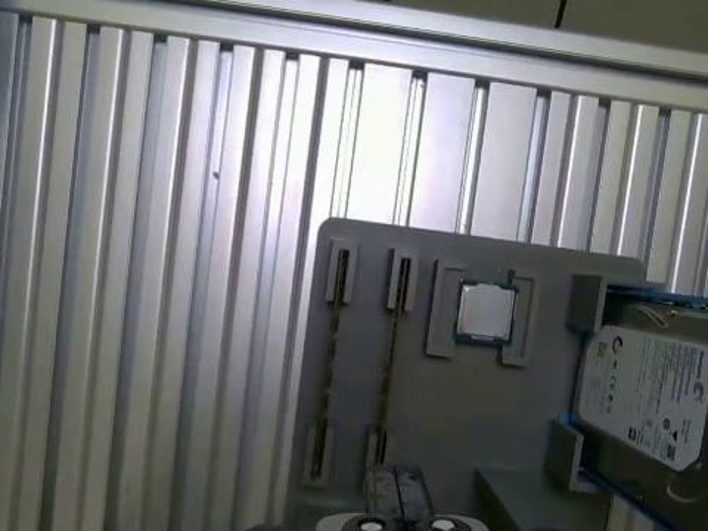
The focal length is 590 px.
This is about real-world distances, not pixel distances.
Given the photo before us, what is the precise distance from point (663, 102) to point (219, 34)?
0.277 metres

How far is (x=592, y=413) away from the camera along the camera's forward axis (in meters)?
0.332

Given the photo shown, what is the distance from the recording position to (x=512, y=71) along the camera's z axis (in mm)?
364

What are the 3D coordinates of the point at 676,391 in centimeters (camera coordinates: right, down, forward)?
(14.9, 5.8, 26.4)

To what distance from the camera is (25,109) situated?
0.349 metres

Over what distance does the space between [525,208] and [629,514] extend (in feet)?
0.696

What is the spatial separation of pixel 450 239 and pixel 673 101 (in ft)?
0.548

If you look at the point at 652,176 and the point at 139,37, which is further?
the point at 652,176

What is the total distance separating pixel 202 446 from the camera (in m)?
0.356

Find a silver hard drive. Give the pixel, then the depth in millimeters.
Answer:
[677, 398], 262 millimeters

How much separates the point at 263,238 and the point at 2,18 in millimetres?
199

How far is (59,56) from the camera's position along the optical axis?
1.155 ft

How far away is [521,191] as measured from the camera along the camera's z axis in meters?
0.365

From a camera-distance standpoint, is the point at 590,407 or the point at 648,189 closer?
the point at 590,407

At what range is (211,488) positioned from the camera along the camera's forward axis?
14.11 inches

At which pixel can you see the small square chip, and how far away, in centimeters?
[481,313], 34.6 centimeters

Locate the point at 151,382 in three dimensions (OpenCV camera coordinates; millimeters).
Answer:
(-125, 72, 355)

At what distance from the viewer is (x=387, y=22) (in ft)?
1.174
